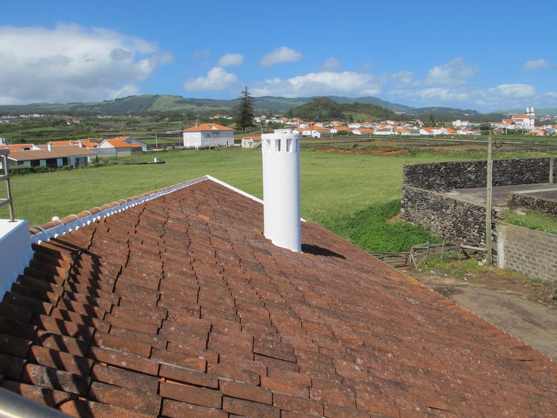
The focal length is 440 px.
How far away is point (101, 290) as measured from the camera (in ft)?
11.7

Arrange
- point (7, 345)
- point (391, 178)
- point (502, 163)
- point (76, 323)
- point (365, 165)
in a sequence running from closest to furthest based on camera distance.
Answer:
point (7, 345), point (76, 323), point (502, 163), point (391, 178), point (365, 165)

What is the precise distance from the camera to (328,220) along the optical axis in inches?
1029

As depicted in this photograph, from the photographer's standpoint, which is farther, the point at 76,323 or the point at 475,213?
the point at 475,213

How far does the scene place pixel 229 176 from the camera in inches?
1684

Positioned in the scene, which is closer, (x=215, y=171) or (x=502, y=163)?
(x=502, y=163)

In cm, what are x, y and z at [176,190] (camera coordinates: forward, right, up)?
(894, -206, 38)

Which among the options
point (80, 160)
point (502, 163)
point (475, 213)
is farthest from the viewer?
point (80, 160)

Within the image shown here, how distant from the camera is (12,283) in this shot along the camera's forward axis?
10.3ft

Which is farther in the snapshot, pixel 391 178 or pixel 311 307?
pixel 391 178

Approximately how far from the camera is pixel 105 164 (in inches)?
2292

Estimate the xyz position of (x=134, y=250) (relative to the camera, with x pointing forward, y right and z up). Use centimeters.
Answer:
(469, -153, -44)

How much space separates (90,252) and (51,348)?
1722mm

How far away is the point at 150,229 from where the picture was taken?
221 inches

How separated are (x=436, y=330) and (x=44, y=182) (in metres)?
41.5

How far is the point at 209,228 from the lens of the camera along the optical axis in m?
6.82

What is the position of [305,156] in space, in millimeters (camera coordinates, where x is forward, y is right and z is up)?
(64188, 3912, 7626)

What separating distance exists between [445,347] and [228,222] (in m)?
4.14

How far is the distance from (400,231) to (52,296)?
76.1ft

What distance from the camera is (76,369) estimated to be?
2516 mm

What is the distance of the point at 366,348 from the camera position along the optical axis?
459 cm

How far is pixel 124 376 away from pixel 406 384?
2.69m

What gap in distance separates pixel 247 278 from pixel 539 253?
15971 mm
